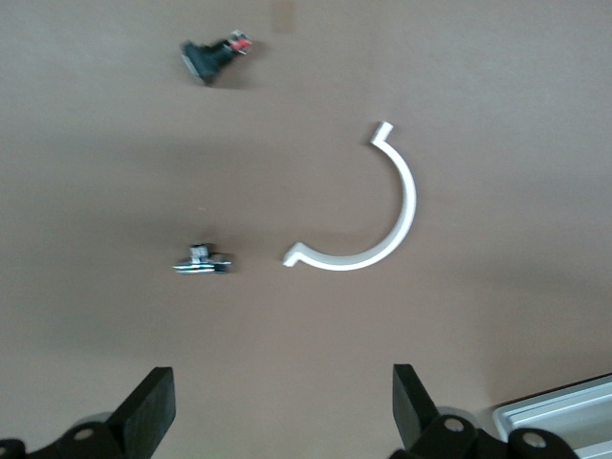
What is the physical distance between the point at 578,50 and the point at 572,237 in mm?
203

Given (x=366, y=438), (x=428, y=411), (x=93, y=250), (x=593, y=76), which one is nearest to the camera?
(x=428, y=411)

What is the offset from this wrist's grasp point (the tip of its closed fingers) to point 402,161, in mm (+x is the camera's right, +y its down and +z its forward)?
(109, -139, 228)

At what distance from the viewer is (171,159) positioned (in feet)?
1.376

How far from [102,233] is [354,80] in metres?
0.347

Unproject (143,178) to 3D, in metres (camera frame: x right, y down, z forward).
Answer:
(-0.192, -0.064, 0.428)

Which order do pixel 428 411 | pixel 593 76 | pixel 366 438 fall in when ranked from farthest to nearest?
1. pixel 366 438
2. pixel 593 76
3. pixel 428 411

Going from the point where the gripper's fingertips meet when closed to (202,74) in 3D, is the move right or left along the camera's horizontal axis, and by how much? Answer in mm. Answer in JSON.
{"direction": "left", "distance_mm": 91}

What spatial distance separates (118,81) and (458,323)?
49.2cm

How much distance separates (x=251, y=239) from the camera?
44.8cm

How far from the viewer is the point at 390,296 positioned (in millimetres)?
465

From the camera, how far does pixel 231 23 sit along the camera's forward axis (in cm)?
37.2

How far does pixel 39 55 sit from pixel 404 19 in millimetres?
381

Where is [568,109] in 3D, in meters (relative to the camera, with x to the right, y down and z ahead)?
(0.274, -0.131, 0.387)

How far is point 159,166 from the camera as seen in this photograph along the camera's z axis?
423 mm

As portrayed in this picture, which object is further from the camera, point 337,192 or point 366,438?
point 366,438

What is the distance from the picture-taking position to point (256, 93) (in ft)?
1.291

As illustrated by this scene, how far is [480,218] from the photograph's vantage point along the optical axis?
0.428 m

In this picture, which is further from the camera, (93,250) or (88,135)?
(93,250)

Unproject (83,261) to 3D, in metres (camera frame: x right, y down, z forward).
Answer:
(-0.285, 0.035, 0.465)

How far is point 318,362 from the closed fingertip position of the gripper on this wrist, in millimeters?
356

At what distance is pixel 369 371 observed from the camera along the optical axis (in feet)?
1.649

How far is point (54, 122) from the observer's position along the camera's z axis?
1.347 ft

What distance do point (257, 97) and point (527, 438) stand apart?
37.6 cm

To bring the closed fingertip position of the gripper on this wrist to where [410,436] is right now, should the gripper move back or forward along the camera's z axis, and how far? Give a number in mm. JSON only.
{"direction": "back", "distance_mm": 43}

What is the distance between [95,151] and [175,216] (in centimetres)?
11.4
